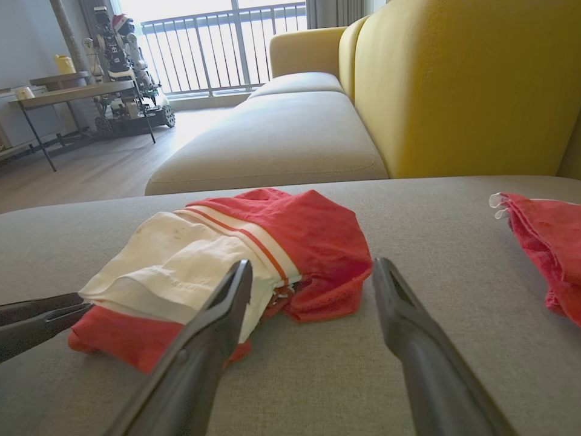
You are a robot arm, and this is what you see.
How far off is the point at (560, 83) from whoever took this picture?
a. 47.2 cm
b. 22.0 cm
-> a. 47.2 cm
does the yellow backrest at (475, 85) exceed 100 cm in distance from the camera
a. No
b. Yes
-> a. No
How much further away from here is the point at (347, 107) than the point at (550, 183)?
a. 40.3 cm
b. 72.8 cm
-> b. 72.8 cm
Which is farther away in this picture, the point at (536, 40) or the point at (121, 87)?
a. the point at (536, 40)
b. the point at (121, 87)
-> b. the point at (121, 87)
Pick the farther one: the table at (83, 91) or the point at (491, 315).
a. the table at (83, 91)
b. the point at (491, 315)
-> a. the table at (83, 91)
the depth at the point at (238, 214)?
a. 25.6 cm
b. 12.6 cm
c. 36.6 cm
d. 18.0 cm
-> a. 25.6 cm
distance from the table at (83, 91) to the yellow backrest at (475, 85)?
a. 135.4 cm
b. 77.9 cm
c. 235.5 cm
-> c. 235.5 cm
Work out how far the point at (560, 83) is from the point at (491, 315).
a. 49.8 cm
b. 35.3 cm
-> a. 49.8 cm
